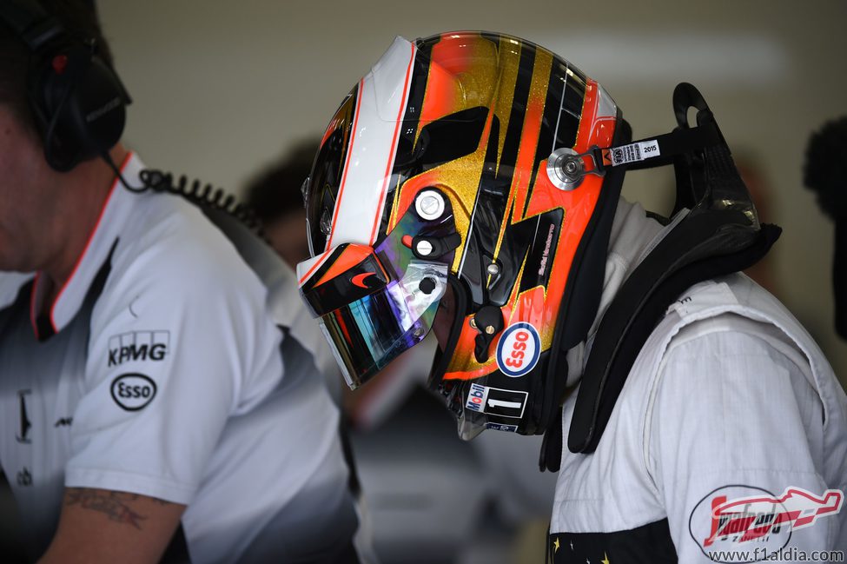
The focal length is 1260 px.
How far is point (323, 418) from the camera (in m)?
1.232
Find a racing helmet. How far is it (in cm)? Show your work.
Location: (464, 222)
Opposite edges: (460, 434), (474, 31)
Size in pixels = sqrt((474 - 460)**2 + (434 - 31)**2) = 403 px
Physical size ~ 28.3 cm
Depth = focal length * physical size / size in pixels = 1260 * 28.3 / 403 = 88.5 cm
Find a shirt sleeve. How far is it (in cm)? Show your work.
Location: (169, 368)
Opposite edges: (117, 488), (224, 241)
Size in pixels = sqrt((224 - 117)**2 + (488 - 241)**2) = 269 px
Physical size ~ 22.9 cm
Depth = focal length * physical size / size in pixels = 1260 * 22.9 / 269 = 107.3 cm
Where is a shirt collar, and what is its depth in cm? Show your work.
Location: (87, 258)
Opposite edges: (38, 336), (142, 164)
Size in pixels = sqrt((142 - 38)**2 + (336 - 164)**2) = 201 px
Physical size ~ 18.6 cm
Depth = focal length * physical size / size in pixels = 1260 * 18.6 / 201 = 116.6 cm
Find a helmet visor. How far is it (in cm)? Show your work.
Location: (384, 320)
Opposite edges: (337, 361), (446, 266)
Size in pixels = sqrt((446 - 337)**2 + (361 - 266)**2) = 145 px
Physical size ~ 10.4 cm
Depth = focal length * physical size / size in pixels = 1260 * 10.4 / 145 = 90.4 cm
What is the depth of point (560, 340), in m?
0.873
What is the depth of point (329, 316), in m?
0.919
